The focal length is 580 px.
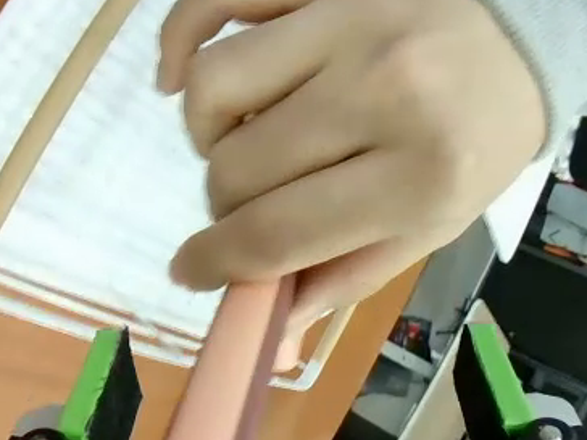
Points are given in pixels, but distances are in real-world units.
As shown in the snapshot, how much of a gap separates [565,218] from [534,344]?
1.87m

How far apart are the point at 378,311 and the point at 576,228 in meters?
2.61

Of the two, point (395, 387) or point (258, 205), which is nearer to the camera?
point (258, 205)

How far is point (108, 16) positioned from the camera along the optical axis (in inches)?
10.28

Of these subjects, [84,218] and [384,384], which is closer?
[84,218]

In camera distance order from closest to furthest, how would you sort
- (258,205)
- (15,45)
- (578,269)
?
(258,205) → (15,45) → (578,269)

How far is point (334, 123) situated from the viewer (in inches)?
6.26

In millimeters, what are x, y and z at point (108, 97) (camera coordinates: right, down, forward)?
(-145, -95, 437)

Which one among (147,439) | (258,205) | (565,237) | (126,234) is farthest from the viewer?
(565,237)

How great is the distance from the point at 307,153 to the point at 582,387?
16.443 ft

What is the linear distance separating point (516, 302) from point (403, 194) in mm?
5157

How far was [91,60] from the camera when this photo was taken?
261 millimetres

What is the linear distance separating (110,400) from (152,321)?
45.6 cm

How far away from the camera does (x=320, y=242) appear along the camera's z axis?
0.16 metres

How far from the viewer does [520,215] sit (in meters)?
1.51

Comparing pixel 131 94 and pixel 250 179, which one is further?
pixel 131 94

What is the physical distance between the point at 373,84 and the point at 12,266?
1.197 ft

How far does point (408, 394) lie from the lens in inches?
108.64

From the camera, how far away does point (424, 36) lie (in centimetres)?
15.4

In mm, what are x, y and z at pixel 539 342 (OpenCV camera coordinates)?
(2102, 1075, 4663)

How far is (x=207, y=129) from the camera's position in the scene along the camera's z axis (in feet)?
0.58

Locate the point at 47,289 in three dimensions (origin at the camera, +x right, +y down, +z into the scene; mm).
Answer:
(-203, 60, 454)

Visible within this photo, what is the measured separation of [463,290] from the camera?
4.73 meters
